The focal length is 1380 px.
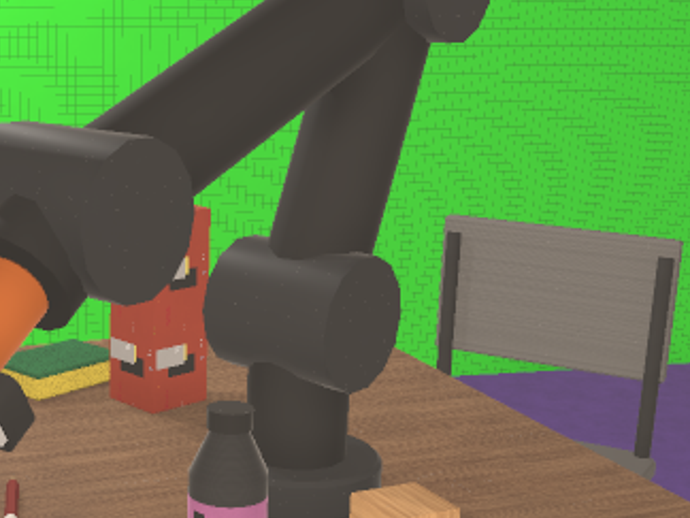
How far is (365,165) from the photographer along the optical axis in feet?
3.494

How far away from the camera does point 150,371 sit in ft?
4.212

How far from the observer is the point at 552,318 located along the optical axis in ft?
8.419

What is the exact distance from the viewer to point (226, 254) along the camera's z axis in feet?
3.542

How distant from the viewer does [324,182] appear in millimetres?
1059

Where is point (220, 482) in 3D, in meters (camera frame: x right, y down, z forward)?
(-0.077, 0.139, 0.855)

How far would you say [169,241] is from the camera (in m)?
0.881

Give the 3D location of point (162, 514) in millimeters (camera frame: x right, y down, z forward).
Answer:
(-140, 198, 1055)

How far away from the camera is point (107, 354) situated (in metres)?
1.379

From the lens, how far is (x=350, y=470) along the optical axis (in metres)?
1.078

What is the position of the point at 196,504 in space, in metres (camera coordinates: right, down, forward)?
(-0.093, 0.155, 0.865)

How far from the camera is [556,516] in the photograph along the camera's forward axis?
1102 millimetres
